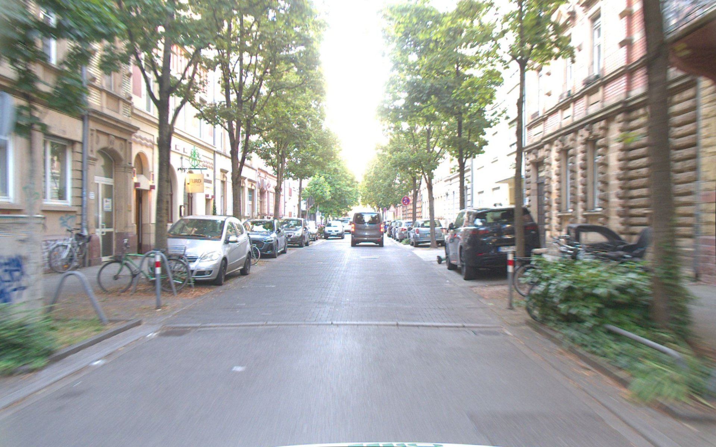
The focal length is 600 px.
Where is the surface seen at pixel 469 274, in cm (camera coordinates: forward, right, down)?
(1525, 268, 131)

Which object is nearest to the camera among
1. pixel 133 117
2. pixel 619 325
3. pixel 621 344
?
pixel 621 344

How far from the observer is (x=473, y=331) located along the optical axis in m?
9.03

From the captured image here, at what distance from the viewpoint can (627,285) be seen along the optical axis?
22.6ft

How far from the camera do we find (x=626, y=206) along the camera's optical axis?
15695 mm

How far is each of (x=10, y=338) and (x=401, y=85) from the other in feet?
54.9

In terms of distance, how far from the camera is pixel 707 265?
1206 centimetres

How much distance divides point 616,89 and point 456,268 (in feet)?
21.5

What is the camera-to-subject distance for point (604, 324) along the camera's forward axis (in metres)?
7.01

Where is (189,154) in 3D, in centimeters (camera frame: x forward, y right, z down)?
(2740, -795, -282)

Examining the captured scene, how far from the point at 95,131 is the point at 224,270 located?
652cm

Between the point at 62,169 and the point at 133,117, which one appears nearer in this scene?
the point at 62,169

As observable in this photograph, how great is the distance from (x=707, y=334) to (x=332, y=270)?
11873 mm

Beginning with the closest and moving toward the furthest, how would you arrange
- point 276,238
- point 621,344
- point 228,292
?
point 621,344 → point 228,292 → point 276,238

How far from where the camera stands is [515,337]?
27.8 ft

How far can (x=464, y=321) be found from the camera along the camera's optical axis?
966 cm

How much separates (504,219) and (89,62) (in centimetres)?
1136

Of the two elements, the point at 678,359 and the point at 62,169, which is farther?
the point at 62,169

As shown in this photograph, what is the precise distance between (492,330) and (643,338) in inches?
107

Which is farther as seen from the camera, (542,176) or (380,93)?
(542,176)

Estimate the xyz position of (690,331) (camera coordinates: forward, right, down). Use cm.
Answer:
(791, 429, 140)

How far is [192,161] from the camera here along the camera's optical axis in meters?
28.1

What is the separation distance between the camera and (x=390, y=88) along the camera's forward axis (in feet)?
67.5
